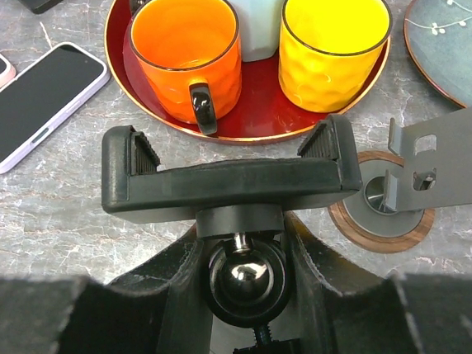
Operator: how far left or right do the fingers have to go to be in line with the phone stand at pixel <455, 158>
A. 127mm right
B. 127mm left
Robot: A. 127mm right
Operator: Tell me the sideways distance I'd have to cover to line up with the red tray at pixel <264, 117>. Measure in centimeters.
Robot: 1.3cm right.
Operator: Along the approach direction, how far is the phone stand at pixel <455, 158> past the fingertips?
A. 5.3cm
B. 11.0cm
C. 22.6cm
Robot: A. 5.3cm
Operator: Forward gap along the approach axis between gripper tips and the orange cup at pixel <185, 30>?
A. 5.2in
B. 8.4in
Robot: B. 8.4in
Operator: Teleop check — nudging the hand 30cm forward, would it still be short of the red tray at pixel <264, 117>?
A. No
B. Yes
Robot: A. No
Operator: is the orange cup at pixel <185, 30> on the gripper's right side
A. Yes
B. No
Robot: B. No
